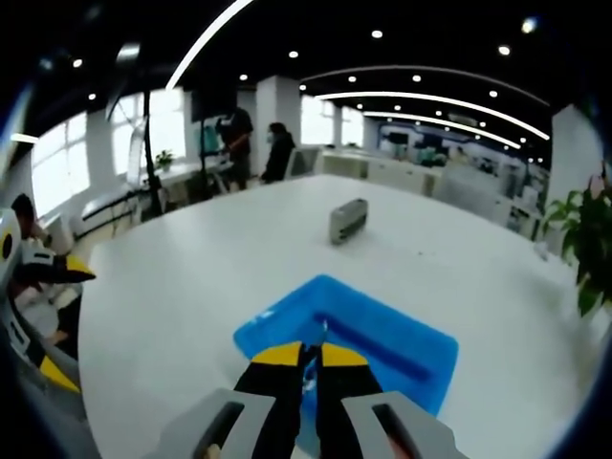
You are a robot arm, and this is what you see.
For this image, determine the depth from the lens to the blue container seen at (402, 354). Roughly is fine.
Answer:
17 cm
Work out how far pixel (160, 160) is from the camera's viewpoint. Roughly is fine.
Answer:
218 cm
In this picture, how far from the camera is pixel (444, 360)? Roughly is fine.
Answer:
13 cm
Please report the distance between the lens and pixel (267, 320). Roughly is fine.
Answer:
18 cm
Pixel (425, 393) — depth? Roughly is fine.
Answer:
13 cm
